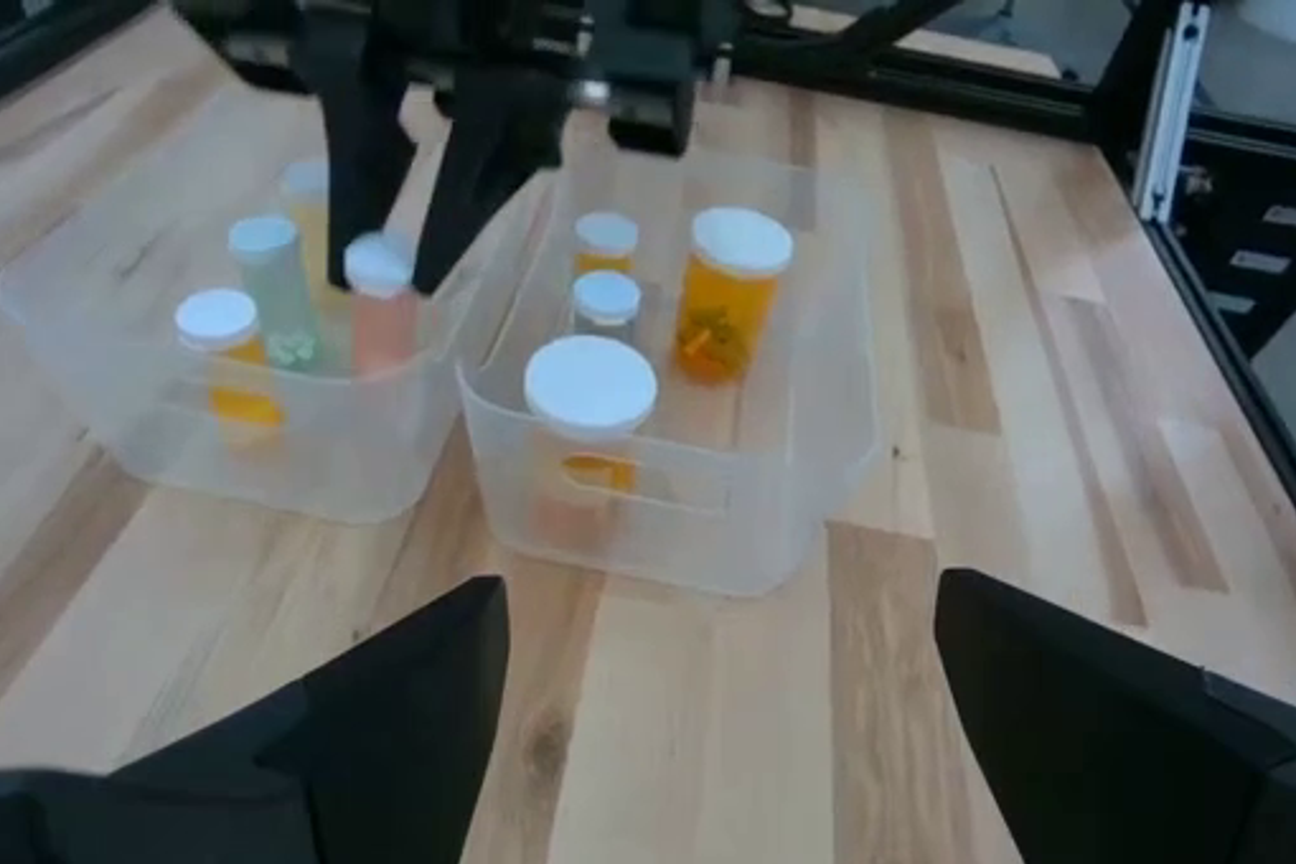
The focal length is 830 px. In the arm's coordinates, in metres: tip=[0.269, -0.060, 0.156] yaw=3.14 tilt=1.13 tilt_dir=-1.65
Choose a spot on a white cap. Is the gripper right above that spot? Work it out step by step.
White cap: at (588, 379)
Where the gripper would land: below the picture
Offset right in the picture ≈ -0.014 m
Offset up in the picture ≈ 0.155 m
Picture right, in the arm's axes = (cos(yaw), sin(yaw)) = (cos(3.14), sin(3.14)) = (-1.000, 0.002)
Picture up, in the arm's axes = (-sin(yaw), cos(yaw)) = (-0.002, -1.000)
Move = offset right · picture right + offset up · picture up = -0.014 · (-1.000, 0.002) + 0.155 · (-0.002, -1.000) = (0.014, -0.155) m
New position = tip + move = (0.269, -0.060) + (0.014, -0.155) = (0.283, -0.215) m
Length of the move = √(0.014² + (-0.155)²) = 0.156 m
Lined up (within 0.02 m)? 0.156 ≥ 0.02, so no
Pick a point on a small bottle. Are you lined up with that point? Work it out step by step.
Small bottle: at (740, 263)
Where the gripper would land: below the picture
Offset right in the picture ≈ 0.047 m
Offset up in the picture ≈ 0.241 m
Picture right, in the arm's axes = (cos(yaw), sin(yaw)) = (cos(3.14), sin(3.14)) = (-1.000, 0.002)
Picture up, in the arm's axes = (-sin(yaw), cos(yaw)) = (-0.002, -1.000)
Move = offset right · picture right + offset up · picture up = 0.047 · (-1.000, 0.002) + 0.241 · (-0.002, -1.000) = (-0.047, -0.241) m
New position = tip + move = (0.269, -0.060) + (-0.047, -0.241) = (0.222, -0.301) m
Length of the move = √((-0.047)² + (-0.241)²) = 0.246 m
Lined up (within 0.02 m)? 0.246 ≥ 0.02, so no
